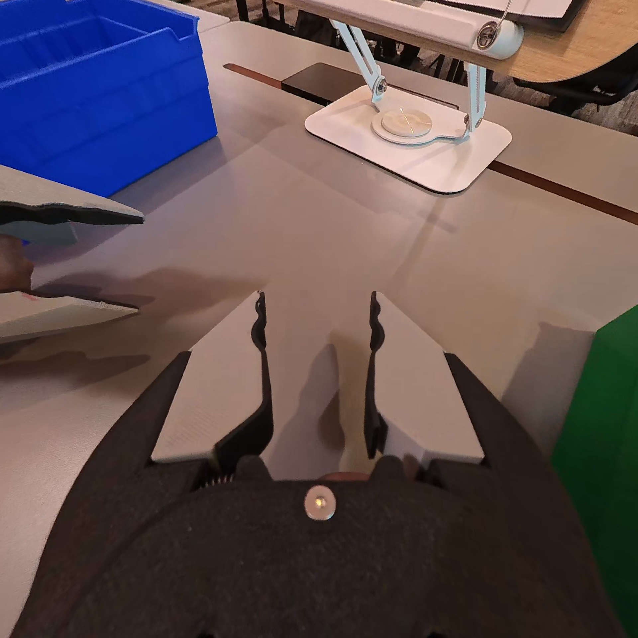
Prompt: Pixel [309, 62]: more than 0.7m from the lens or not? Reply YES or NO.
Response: NO.

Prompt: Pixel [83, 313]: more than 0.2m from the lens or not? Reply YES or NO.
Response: NO.

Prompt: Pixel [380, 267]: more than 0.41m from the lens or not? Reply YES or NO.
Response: NO.

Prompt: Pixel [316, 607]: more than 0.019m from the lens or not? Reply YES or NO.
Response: YES.

